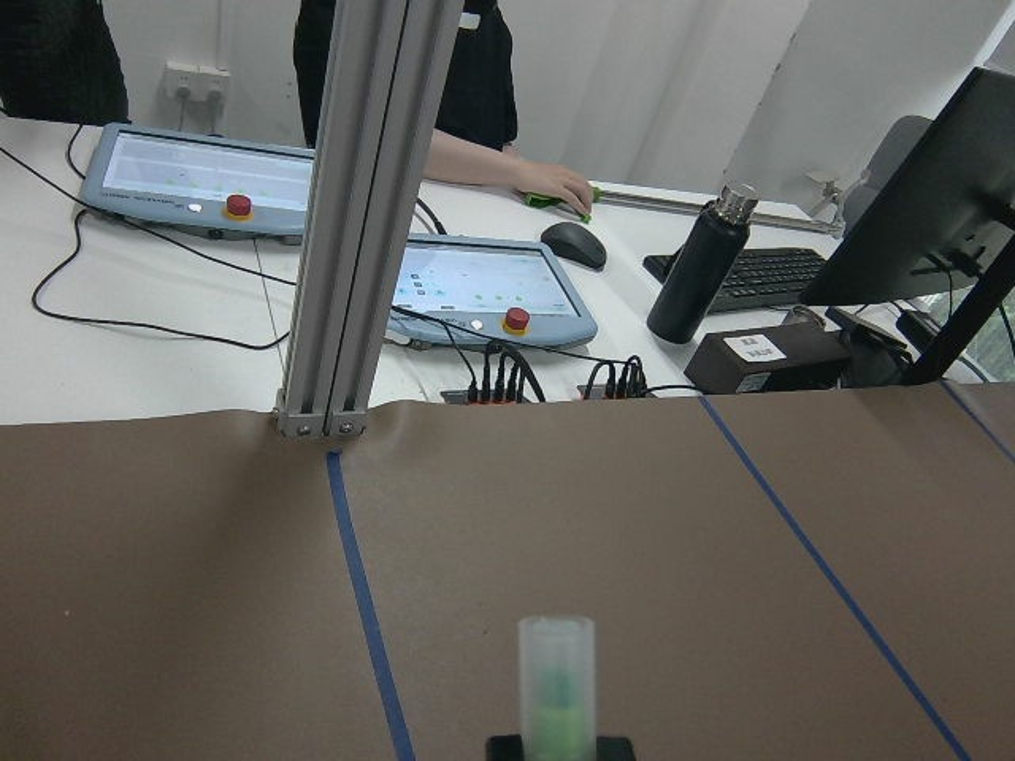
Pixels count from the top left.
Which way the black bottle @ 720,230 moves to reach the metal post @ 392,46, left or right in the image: left.
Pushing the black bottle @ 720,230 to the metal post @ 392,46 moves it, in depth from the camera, closer
